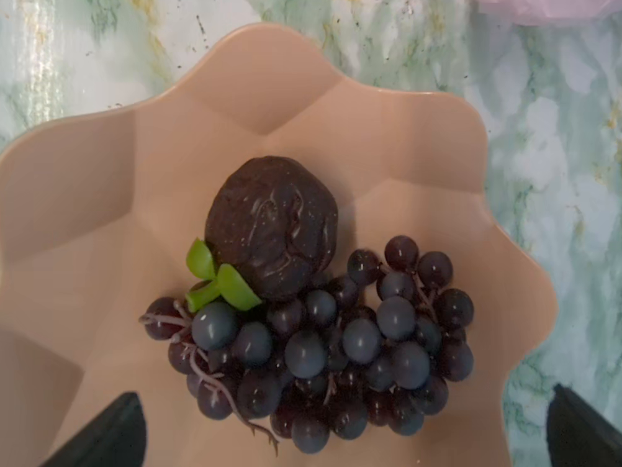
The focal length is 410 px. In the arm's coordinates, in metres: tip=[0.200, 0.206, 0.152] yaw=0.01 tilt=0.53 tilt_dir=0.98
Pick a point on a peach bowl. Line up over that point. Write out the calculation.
Peach bowl: pixel (102, 184)
Going straight down, the gripper lands at: (276, 298)
Error right in the picture ~ -0.067 m
Error up in the picture ~ 0.045 m
Picture right, in the arm's axes = (cos(yaw), sin(yaw)) = (cos(0.01), sin(0.01)) = (1.000, 0.010)
Picture up, in the arm's axes = (-sin(yaw), cos(yaw)) = (-0.010, 1.000)
Move = error right * picture right + error up * picture up = -0.067 * (1.000, 0.010) + 0.045 * (-0.010, 1.000) = (-0.067, 0.044) m
Goal = tip + move = (0.200, 0.206) + (-0.067, 0.044) = (0.133, 0.250) m
Length of the move = sqrt((-0.067)**2 + 0.044**2) = 0.080 m
Lined up to begin with (within 0.02 m)? 0.080 >= 0.02, so no
